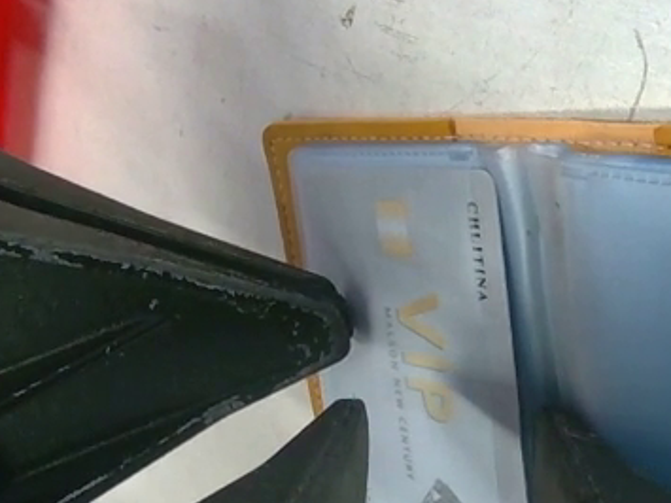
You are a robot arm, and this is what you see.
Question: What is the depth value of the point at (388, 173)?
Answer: Approx. 0.16 m

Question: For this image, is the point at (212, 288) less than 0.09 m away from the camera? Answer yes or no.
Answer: No

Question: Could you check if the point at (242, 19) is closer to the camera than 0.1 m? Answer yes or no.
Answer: No

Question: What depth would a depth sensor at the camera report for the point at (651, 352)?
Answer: Approx. 0.12 m

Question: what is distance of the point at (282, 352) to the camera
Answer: Approx. 0.17 m

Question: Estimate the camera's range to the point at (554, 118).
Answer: Approx. 0.13 m

